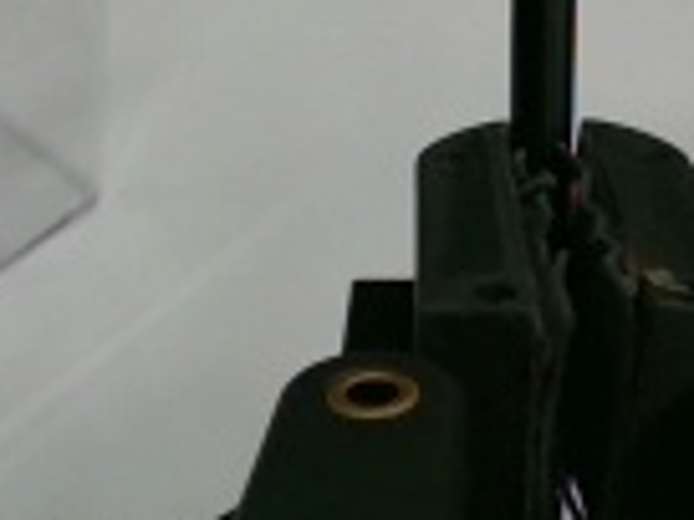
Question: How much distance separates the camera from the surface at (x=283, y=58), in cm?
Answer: ~35.4 cm

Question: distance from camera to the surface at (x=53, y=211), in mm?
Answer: ~288 mm

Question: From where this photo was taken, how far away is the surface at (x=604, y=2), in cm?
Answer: ~40.6 cm

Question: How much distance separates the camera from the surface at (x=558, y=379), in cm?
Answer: ~8.3 cm

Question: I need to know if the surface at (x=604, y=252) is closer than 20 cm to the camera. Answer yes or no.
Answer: Yes

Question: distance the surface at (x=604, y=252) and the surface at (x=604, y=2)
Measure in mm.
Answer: ~345 mm

